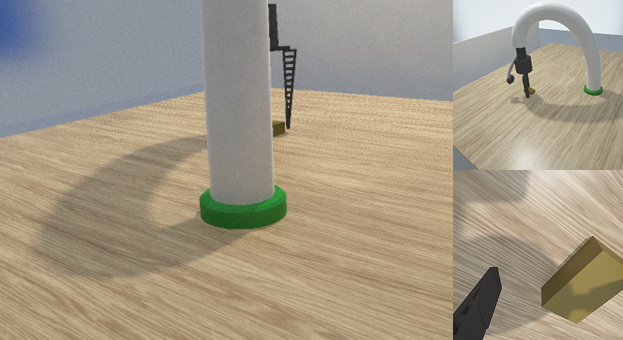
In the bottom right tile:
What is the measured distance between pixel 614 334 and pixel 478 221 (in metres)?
0.159

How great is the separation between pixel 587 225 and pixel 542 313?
0.274 ft

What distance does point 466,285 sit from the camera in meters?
0.117

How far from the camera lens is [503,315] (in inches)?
5.33

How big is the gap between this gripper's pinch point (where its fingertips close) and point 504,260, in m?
0.042

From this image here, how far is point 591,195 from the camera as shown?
8.4 cm

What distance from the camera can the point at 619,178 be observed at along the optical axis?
0.259 feet

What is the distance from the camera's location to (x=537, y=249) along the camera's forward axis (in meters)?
0.101

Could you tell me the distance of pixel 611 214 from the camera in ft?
0.292

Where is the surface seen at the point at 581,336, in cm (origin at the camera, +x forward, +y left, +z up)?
(15.2, -4.2, -8.0)

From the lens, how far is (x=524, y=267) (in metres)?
0.109

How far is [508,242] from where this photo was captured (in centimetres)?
9.9

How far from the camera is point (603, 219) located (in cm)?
9.0

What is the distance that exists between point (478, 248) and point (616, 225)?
86 millimetres

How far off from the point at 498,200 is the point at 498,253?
0.109 ft

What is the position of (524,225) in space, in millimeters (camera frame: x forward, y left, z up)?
(93, 8, 17)

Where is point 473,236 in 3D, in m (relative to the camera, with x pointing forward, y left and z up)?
(0.097, 0.039, 0.011)

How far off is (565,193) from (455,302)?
4.48 inches

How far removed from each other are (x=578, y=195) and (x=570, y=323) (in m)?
0.112
